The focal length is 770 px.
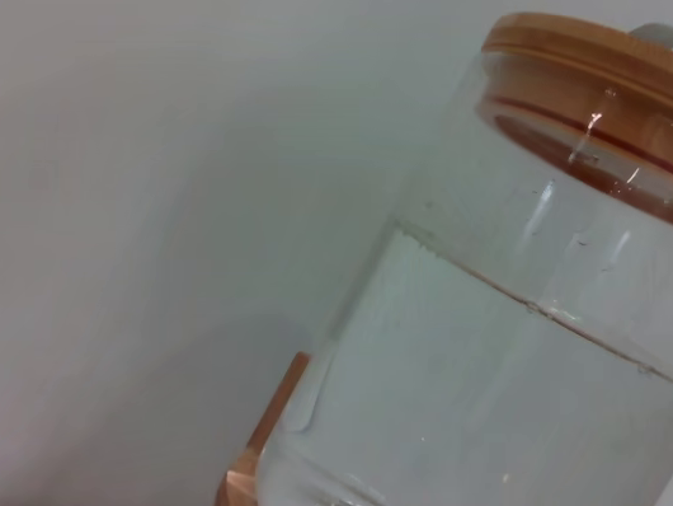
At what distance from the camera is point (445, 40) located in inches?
16.22

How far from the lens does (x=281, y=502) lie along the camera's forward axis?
0.306 m

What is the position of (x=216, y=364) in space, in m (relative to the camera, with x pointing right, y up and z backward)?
(-0.066, -0.061, -0.426)

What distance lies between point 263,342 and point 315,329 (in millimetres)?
32

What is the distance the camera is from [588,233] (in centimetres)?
25.7

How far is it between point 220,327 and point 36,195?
4.63 inches

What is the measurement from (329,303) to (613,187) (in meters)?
0.217

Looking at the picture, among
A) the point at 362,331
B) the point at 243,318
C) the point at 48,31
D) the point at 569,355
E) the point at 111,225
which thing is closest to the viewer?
the point at 569,355

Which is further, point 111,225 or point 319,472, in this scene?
point 111,225

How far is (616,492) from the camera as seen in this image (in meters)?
0.275

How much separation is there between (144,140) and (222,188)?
4.6 centimetres

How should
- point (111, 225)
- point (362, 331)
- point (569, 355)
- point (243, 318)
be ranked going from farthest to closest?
point (243, 318)
point (111, 225)
point (362, 331)
point (569, 355)

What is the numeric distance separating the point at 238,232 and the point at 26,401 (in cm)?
13.1

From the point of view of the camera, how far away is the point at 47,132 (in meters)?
0.345

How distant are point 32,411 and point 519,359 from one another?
24.9 centimetres

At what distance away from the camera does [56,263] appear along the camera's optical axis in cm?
36.8

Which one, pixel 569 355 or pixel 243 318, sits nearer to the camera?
pixel 569 355

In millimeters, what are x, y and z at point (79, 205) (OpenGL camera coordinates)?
(-119, 22, -362)

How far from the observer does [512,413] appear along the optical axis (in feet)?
0.878

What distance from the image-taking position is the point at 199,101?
36.9 centimetres

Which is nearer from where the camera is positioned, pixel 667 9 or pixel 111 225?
pixel 111 225

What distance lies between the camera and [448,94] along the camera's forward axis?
1.395 feet

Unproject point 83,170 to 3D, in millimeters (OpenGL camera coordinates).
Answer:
(-116, 38, -358)
